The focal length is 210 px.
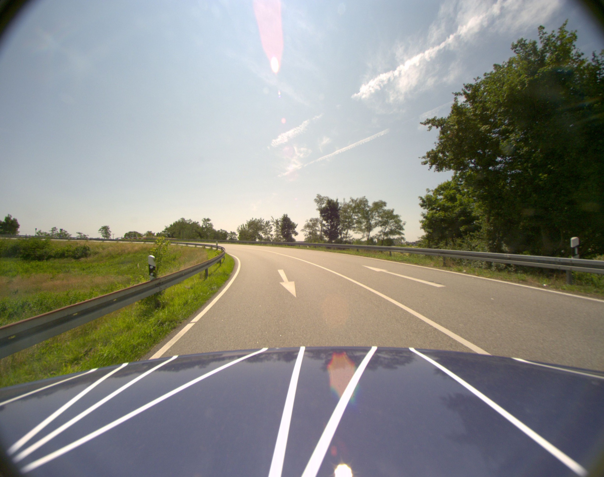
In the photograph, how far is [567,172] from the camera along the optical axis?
7353mm

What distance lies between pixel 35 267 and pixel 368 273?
50007 millimetres

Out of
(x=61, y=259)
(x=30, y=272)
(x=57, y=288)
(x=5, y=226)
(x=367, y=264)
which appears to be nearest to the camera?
(x=367, y=264)

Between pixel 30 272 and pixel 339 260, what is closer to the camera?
pixel 339 260

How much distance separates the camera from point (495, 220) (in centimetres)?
1088

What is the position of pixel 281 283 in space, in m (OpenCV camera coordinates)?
(-0.79, 1.57, 7.80)

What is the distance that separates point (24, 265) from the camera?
103 ft

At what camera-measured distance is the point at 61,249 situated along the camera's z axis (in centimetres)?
4273

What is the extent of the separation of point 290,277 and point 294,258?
6989mm

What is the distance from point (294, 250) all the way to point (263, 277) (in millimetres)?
15562

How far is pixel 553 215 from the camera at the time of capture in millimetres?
9166

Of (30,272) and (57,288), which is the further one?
(30,272)

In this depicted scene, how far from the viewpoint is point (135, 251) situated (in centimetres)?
3982

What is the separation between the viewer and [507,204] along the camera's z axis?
380 inches

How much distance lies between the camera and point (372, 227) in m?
22.6

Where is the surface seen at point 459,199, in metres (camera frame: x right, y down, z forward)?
(16.87, -4.48, 22.90)

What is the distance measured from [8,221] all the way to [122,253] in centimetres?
5966

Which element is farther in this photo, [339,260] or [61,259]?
[61,259]

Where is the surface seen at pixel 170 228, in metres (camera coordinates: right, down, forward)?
(-42.83, -4.10, 68.27)

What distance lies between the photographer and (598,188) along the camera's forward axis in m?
6.79

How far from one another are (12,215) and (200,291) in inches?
4086

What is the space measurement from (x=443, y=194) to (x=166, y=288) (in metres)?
30.5

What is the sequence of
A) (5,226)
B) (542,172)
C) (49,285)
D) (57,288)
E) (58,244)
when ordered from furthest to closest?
(5,226)
(58,244)
(49,285)
(57,288)
(542,172)
